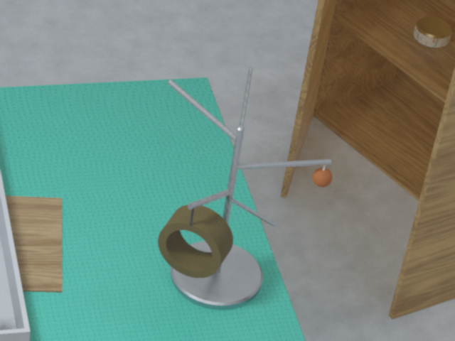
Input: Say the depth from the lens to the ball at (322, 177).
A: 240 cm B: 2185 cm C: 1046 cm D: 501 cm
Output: A: 240 cm
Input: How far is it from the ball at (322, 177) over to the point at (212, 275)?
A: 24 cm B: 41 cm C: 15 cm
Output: A: 24 cm
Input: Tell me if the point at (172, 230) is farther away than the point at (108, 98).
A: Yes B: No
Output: B: No
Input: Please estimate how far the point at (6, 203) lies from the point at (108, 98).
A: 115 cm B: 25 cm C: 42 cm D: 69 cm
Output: C: 42 cm
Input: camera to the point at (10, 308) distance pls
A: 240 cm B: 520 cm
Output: A: 240 cm
